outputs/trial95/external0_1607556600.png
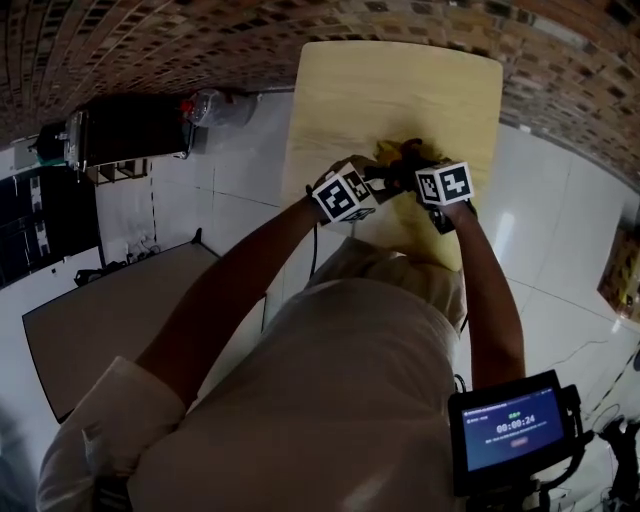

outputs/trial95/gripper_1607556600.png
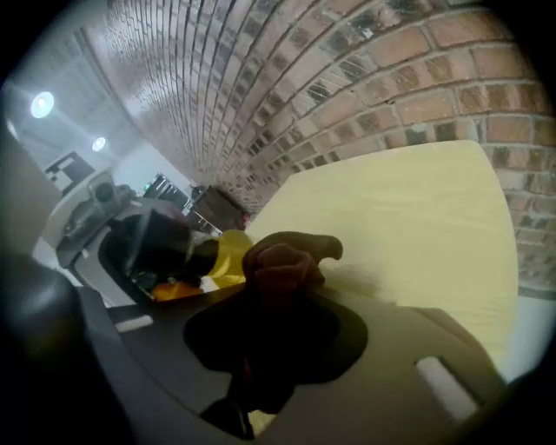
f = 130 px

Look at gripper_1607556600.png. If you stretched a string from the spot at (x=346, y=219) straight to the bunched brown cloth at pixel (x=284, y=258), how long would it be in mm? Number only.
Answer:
177
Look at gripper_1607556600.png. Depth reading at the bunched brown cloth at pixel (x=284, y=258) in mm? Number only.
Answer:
78
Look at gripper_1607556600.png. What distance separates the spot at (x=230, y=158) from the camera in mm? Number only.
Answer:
821
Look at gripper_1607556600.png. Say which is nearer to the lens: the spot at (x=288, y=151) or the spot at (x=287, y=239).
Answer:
spot at (x=287, y=239)
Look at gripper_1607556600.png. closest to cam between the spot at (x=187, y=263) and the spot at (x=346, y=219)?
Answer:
spot at (x=187, y=263)
